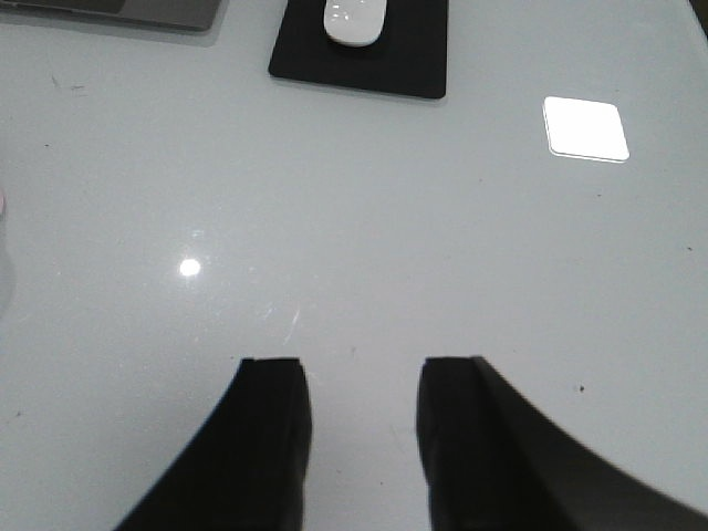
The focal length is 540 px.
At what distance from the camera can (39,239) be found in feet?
1.258

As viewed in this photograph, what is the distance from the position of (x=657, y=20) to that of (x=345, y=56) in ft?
1.160

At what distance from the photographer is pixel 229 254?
389 mm

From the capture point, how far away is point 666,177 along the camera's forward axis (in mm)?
465

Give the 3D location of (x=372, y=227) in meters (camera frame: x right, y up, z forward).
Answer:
(0.016, 0.019, 0.412)

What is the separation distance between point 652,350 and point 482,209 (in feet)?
0.502

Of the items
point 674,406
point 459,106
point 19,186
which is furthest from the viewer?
point 459,106

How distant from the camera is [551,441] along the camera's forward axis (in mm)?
80

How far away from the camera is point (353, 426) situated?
0.330 m

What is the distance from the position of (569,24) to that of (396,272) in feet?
1.215

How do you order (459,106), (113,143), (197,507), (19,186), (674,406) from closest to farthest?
(197,507), (674,406), (19,186), (113,143), (459,106)

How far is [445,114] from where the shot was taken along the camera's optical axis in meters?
0.487

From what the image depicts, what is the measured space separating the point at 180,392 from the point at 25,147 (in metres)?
0.243

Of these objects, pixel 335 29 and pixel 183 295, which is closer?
pixel 183 295

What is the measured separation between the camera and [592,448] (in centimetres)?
32.8

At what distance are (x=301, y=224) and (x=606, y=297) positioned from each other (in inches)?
8.97

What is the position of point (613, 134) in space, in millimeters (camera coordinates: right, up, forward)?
(234, 106, 490)

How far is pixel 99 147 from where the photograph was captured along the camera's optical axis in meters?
0.433

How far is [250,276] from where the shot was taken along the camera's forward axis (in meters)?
0.380

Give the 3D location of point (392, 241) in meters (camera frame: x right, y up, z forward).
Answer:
(0.031, 0.008, 0.406)

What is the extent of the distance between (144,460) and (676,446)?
319 mm

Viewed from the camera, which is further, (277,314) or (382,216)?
(382,216)
